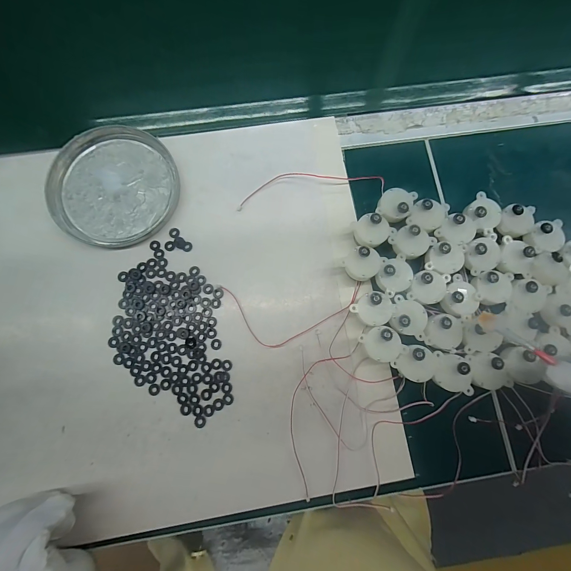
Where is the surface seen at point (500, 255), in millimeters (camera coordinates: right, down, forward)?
(209, -29, 263)

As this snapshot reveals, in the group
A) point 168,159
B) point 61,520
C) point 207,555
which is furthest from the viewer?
point 168,159

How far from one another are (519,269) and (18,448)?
19.64 inches

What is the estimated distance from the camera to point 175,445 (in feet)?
0.818

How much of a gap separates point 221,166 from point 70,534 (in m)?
0.364

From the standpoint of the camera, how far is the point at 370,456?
0.808 ft

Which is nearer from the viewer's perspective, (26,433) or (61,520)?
(61,520)

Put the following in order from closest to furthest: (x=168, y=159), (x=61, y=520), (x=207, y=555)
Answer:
(x=61, y=520) → (x=207, y=555) → (x=168, y=159)

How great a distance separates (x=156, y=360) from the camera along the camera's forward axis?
0.262 metres

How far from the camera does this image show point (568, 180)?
0.301 meters

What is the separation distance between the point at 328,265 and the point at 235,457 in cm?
20.3

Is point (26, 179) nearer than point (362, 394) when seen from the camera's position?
No

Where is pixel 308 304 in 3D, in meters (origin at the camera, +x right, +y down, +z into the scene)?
(0.023, 0.019, 0.276)

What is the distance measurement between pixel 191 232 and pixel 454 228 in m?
0.267

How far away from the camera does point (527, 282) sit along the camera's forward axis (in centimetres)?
25.3

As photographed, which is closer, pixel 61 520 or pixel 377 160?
pixel 61 520

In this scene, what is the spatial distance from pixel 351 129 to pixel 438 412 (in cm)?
31.2

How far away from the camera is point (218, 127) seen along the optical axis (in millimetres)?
307

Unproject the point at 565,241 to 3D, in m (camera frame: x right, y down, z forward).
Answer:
(0.275, -0.043, 0.266)

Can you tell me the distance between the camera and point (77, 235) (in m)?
0.277

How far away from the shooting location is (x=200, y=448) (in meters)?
0.250

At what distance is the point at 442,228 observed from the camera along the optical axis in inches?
10.54

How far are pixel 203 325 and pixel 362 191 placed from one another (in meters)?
0.221
